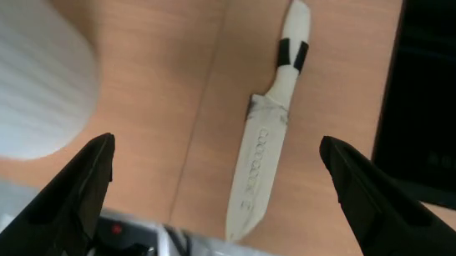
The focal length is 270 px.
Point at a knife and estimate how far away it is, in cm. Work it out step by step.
Position in the image: (268, 150)
Endpoints: (247, 116), (287, 126)
Apparent span = √((287 − 247)² + (126 − 116)²) = 41 px
True span ≈ 4.6 cm
Depth = focal length × true span ÷ apparent span = 270 × 4.6 ÷ 41 = 30.3 cm
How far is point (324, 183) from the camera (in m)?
0.305
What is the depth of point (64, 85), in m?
0.247
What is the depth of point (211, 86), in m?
0.322
